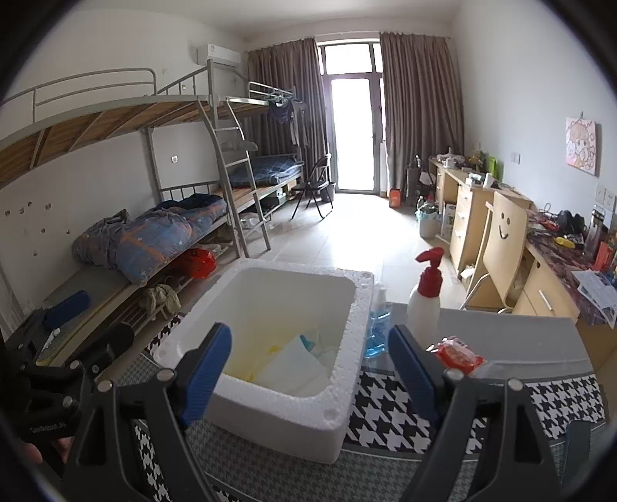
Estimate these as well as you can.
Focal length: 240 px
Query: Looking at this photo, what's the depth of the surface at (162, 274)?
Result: Roughly 164 cm from the viewpoint.
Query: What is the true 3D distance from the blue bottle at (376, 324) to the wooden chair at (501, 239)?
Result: Around 96 cm, point to point.
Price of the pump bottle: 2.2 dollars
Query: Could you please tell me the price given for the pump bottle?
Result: The pump bottle is priced at 2.2 dollars.
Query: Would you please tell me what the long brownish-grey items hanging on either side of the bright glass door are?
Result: Curtains.
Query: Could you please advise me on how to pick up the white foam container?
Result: Grip its rim gently and keep it level.
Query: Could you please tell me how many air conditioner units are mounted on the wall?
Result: There is one air conditioner unit on the wall.
